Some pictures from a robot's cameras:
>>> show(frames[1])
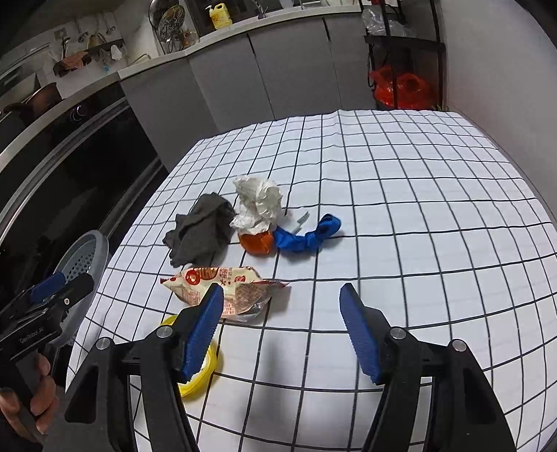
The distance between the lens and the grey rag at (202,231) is 22.2 centimetres.
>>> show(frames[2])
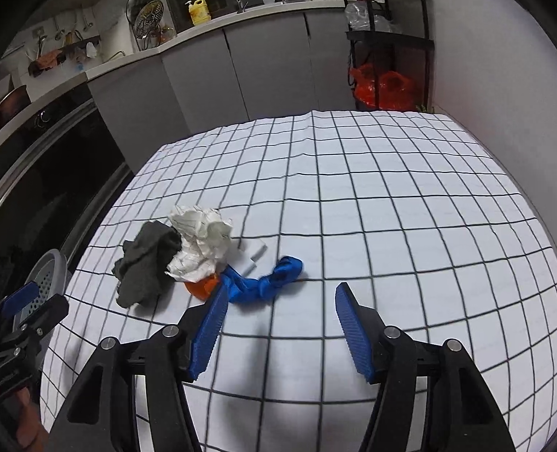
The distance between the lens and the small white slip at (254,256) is 19.5 centimetres.
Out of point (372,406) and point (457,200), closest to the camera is point (372,406).
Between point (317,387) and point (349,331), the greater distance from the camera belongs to point (317,387).
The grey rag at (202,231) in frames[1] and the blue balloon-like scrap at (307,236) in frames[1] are 10.7 centimetres apart.
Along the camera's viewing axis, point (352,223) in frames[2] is 20.3 centimetres out.
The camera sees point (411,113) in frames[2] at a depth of 35.7 centimetres.
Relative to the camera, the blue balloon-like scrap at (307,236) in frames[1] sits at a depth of 20.3 centimetres.
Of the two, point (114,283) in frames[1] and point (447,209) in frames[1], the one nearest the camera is point (447,209) in frames[1].
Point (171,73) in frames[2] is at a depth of 83.0 centimetres.
